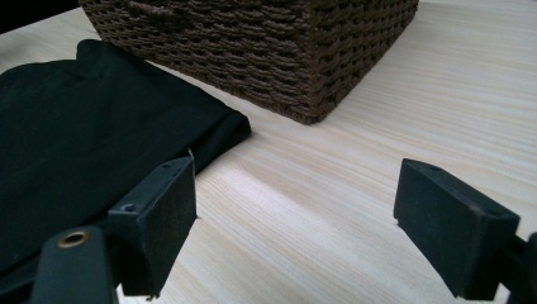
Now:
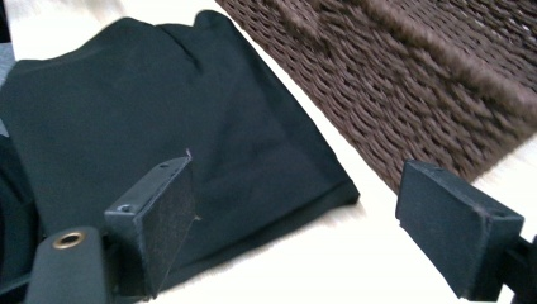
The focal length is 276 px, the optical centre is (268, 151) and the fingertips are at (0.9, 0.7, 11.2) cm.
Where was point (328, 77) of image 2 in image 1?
[199, 46]
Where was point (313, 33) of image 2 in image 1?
[171, 13]
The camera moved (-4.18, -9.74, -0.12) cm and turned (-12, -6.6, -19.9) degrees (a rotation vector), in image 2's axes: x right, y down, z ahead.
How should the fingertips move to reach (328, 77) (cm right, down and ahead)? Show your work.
Same point in image 1: (199, 46)
Lens distortion: small
With the camera's turn undone = (199, 46) rotated by (12, 6.6, 19.9) degrees = (280, -38)
Shift in y = -38 - 77 = -115 px
Pixels from centre = -38 - 151 = -189 px
Depth = (focal length * move down - pixels from centre * move ahead) / shift = (276 * (-9.74) - (-189) * (-0.12)) / (-115) = (-2688.24 - 22.68) / (-115) = -2710.92 / (-115) = 23.6 cm
Right of the camera = (x - centre x) * depth / focal length = (328 - 268) * 23.6 / 276 = 5.1 cm
Down from the camera = (y - centre y) * depth / focal length = (77 - 151) * 23.6 / 276 = -6.3 cm
Offset = (right, down, depth) - fingertips = (5.1, -6.3, 23.6) - (0.9, 0.7, 11.2) = (4.2, -7.0, 12.4) cm
Between the fingers? no
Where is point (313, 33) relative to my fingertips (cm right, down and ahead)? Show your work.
Same point in image 1: (171, 13)
Lens distortion: small
With the camera's turn undone = (171, 13) rotated by (12, 6.6, 19.9) degrees = (262, -87)
Shift in y = -87 - 33 = -120 px
Pixels from centre = -87 - 151 = -238 px
Depth = (focal length * move down - pixels from centre * move ahead) / shift = (276 * (-9.74) - (-238) * (-0.12)) / (-120) = (-2688.24 - 28.56) / (-120) = -2716.8 / (-120) = 22.6 cm
Right of the camera = (x - centre x) * depth / focal length = (313 - 268) * 22.6 / 276 = 3.7 cm
Down from the camera = (y - centre y) * depth / focal length = (33 - 151) * 22.6 / 276 = -9.7 cm
Offset = (right, down, depth) - fingertips = (3.7, -9.7, 22.6) - (0.9, 0.7, 11.2) = (2.8, -10.4, 11.4) cm
Between the fingers? no
